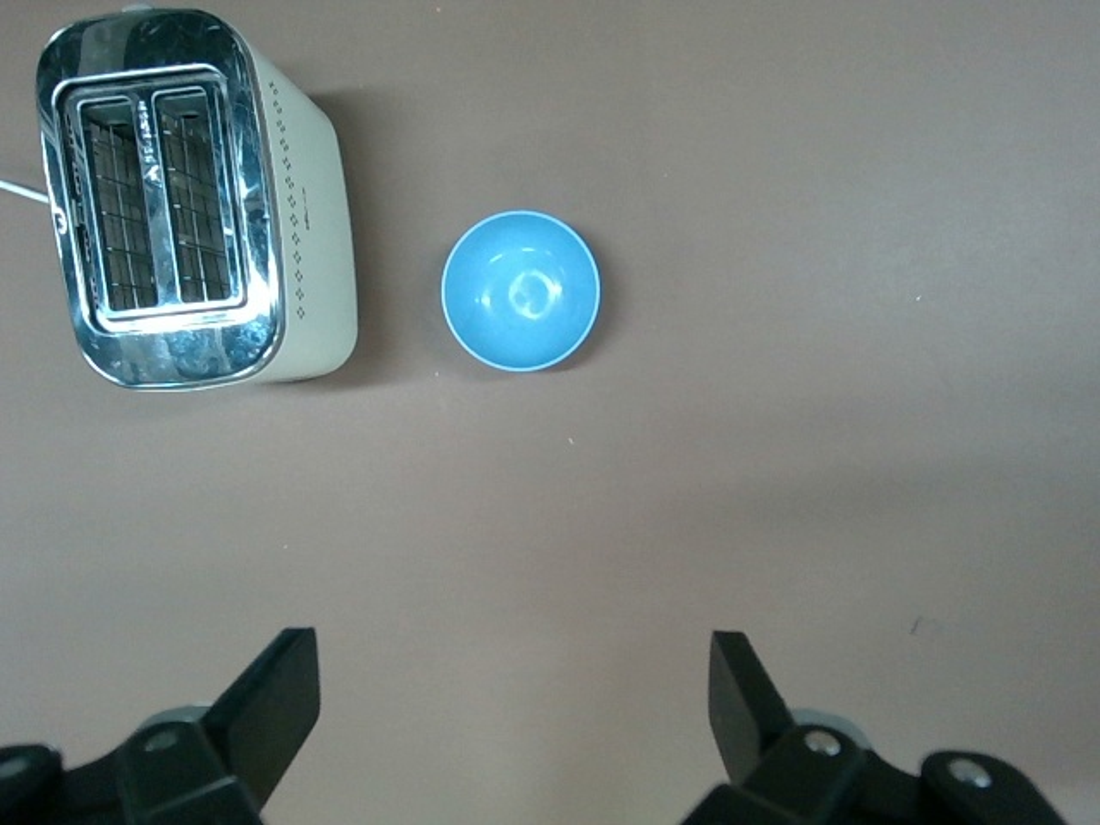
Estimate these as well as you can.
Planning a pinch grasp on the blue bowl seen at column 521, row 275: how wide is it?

13.5 cm

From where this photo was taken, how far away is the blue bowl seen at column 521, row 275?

59.9 cm

